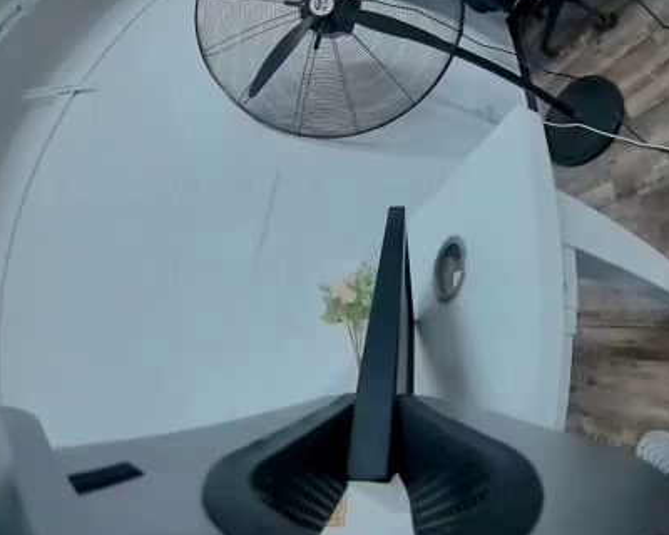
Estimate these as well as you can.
Distance from camera to the point at (574, 365): does it exceed 30 cm?
=> yes
Is it the case that the point at (445, 213) is closer to the camera than the point at (290, 161)?
=> yes
I want to know how far the point at (485, 280) is from the camera.
=> 15.9 cm
Is the point at (315, 325) or the point at (472, 161) the nearer one?
=> the point at (472, 161)
Can you tell how far the point at (454, 238) is from the camera?
=> 21.7 cm
Calculate the distance from the point at (445, 213) to the point at (574, 365).
=> 87.7 cm
Estimate the real-world distance between the point at (290, 161) and the point at (454, 238).
=> 64.0 cm
